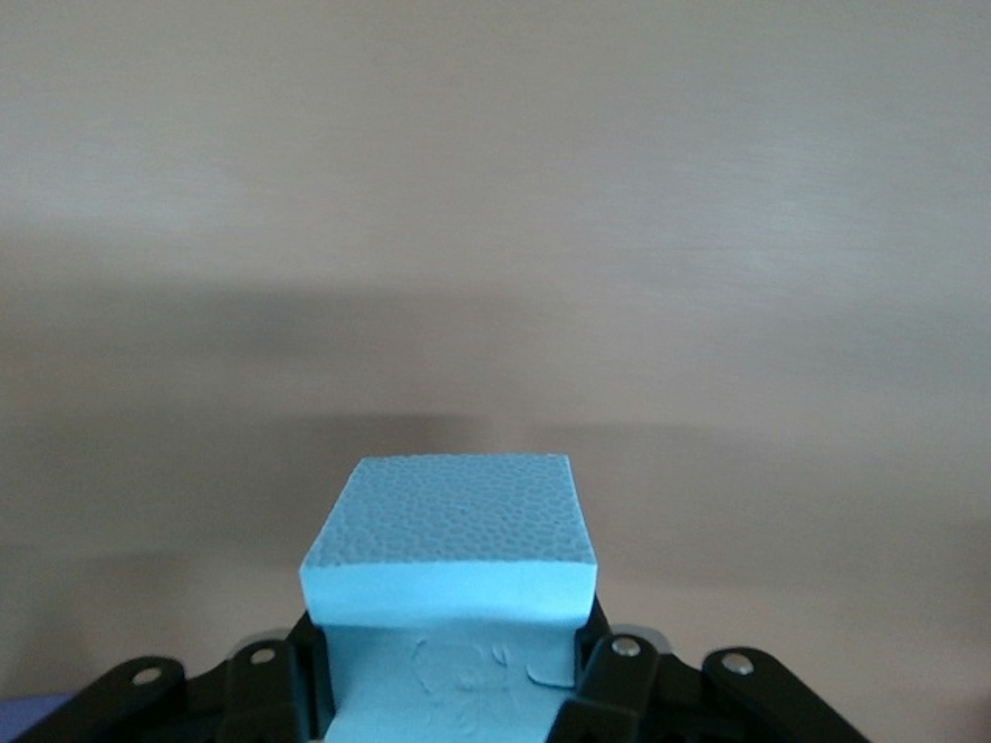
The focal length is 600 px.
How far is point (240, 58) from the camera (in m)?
0.236
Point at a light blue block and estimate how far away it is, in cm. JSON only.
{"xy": [449, 568], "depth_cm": 11.4}
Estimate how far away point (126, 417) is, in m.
0.263
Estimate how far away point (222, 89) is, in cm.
23.8
